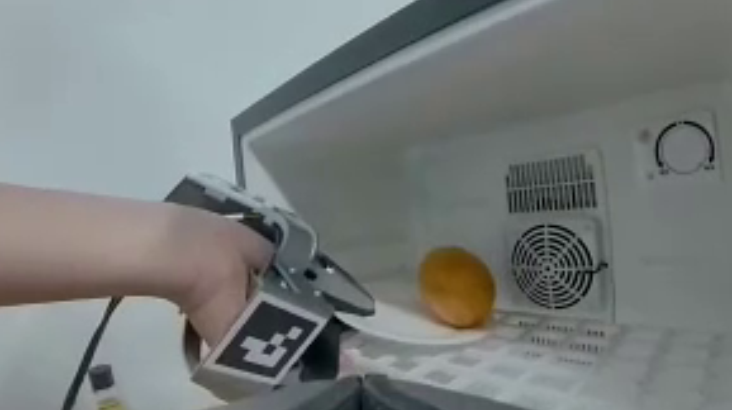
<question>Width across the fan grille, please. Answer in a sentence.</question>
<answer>A grasp on the fan grille requires a jaw opening of about 0.079 metres.</answer>
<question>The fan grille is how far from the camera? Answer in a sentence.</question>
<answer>The camera sees the fan grille at a depth of 0.316 metres.</answer>
